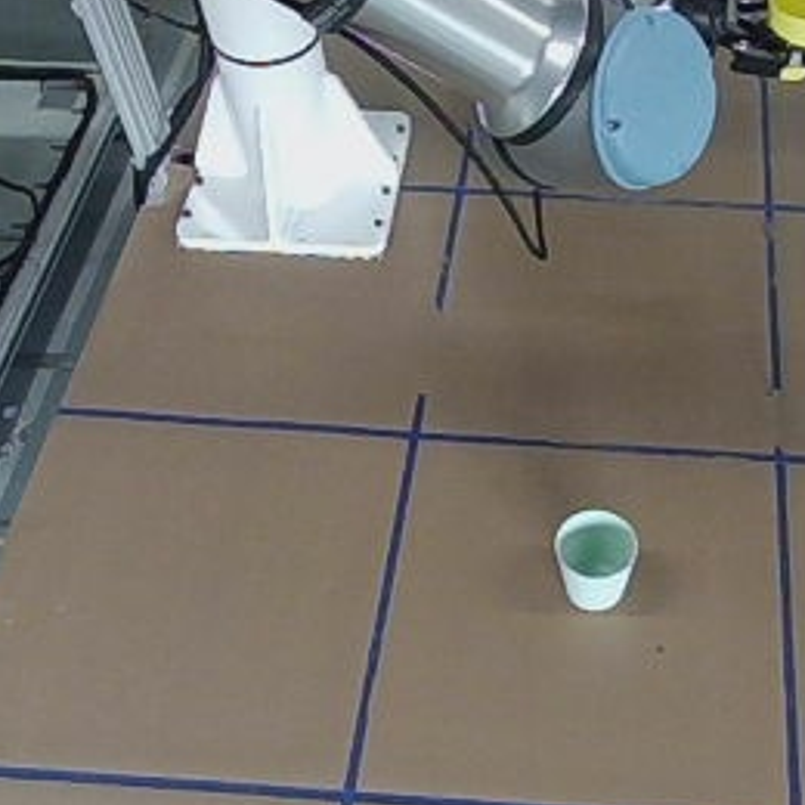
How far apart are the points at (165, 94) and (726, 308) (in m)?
0.730
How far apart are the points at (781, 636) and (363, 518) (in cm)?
44.4
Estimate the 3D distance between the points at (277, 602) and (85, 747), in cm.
21.6
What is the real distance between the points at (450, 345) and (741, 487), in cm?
38.2
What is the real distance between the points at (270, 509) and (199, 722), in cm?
23.9
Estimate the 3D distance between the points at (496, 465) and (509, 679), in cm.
24.8
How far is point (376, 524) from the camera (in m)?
1.190
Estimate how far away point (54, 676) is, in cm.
109.1
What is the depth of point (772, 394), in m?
1.295
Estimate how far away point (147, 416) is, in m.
1.269
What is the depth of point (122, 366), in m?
1.309
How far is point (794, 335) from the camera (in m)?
1.348
